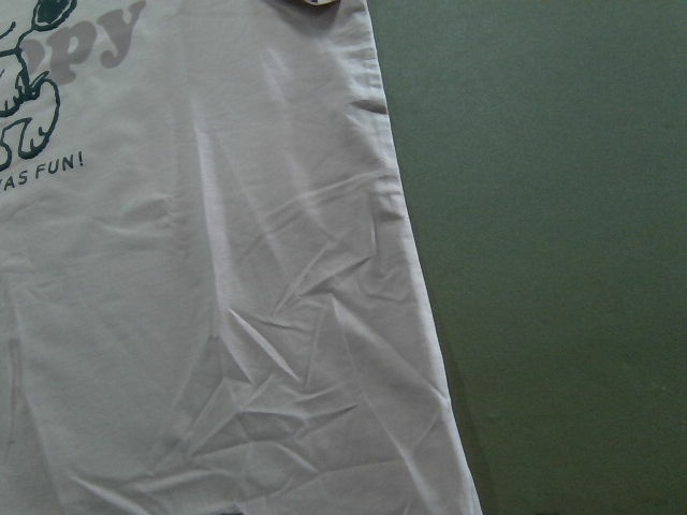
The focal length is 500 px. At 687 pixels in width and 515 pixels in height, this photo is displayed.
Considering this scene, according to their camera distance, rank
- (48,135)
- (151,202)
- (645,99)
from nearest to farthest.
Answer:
(645,99)
(151,202)
(48,135)

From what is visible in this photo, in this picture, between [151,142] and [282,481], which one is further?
[151,142]

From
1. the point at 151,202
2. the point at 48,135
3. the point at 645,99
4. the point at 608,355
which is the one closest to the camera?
the point at 608,355

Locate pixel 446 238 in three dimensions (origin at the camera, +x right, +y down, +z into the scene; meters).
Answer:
(0.052, -0.009, 0.253)

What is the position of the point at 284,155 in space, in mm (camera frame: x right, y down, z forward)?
(-34, -57, 281)

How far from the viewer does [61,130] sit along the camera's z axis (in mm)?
313

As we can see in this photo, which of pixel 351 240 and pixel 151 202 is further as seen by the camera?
pixel 151 202

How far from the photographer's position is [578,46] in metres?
0.265

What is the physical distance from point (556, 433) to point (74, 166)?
304mm

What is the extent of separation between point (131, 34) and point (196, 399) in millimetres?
237

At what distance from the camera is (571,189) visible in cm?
24.8

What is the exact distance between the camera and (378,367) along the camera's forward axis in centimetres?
24.2

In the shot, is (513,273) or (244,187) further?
(244,187)

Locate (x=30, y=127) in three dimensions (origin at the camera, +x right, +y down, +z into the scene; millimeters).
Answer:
(-202, -83, 318)

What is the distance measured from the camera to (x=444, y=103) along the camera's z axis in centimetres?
27.1

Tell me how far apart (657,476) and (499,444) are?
6.6cm

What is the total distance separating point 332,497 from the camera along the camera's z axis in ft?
0.764

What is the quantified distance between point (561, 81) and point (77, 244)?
0.285 metres

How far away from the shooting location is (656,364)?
0.222 meters

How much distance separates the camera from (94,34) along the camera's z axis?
12.93 inches

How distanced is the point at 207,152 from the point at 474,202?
0.506ft

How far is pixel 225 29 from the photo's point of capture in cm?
31.0

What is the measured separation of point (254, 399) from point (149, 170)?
0.148 meters
